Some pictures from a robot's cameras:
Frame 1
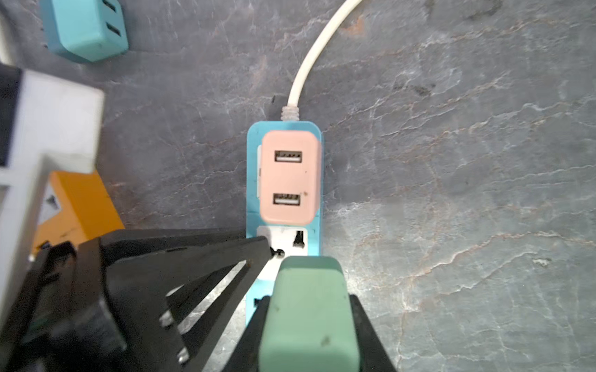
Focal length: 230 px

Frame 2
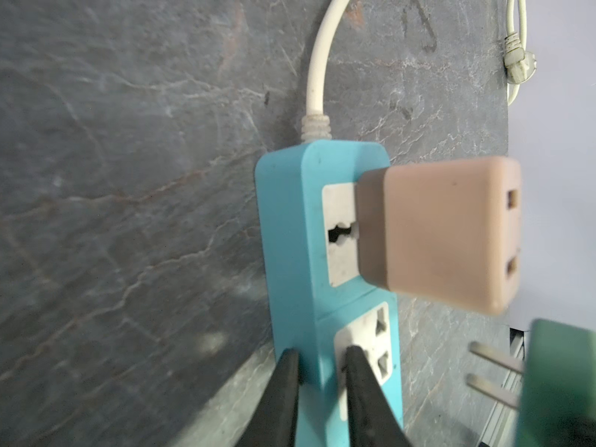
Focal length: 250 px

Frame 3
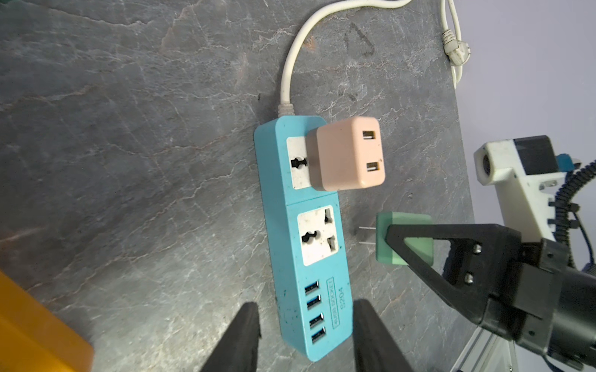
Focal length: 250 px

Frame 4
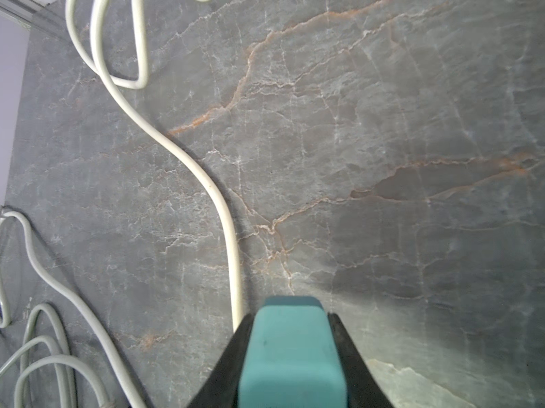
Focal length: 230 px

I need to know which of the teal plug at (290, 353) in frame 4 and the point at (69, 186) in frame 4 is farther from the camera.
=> point at (69, 186) in frame 4
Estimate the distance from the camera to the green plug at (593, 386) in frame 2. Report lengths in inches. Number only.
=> 2.2
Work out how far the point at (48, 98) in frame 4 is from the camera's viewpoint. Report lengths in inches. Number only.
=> 14.1
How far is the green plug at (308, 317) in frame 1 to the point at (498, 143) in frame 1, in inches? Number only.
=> 6.9
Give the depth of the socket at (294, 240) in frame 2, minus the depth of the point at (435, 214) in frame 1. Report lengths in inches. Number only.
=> -3.2
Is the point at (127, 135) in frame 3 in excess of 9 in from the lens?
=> no
